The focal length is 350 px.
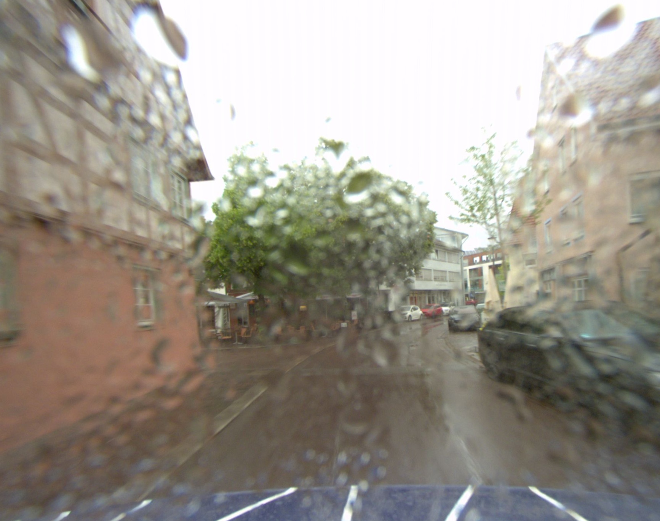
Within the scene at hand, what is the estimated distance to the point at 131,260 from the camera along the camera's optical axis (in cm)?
714

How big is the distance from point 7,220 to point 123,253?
234 cm

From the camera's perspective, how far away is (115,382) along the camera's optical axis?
6.12 metres

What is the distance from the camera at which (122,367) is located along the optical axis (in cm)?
638

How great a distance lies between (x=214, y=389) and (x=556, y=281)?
13973 mm

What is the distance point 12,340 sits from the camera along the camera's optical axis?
14.5ft

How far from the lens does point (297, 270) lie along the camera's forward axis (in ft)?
64.2

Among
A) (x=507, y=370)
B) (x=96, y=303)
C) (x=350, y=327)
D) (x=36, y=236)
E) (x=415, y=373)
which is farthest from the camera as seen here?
(x=350, y=327)

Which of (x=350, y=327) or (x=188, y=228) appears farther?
(x=350, y=327)

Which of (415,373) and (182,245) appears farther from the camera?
(182,245)

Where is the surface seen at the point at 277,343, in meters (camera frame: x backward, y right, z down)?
(-17.98, -2.68, 4.40)

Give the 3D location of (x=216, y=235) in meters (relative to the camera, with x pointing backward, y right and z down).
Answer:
(-16.75, -5.14, -1.01)

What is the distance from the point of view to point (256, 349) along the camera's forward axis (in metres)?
16.4

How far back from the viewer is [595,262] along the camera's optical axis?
10563 mm

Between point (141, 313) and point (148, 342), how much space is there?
0.79 meters

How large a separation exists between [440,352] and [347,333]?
772 cm

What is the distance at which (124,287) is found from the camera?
677cm

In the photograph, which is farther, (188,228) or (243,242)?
(243,242)

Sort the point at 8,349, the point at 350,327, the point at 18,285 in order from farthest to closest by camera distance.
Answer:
the point at 350,327 → the point at 18,285 → the point at 8,349

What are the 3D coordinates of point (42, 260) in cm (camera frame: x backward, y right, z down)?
(-514, -392, 5)

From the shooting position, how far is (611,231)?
389 inches

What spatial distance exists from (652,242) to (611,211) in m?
1.44

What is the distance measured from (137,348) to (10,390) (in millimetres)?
2613
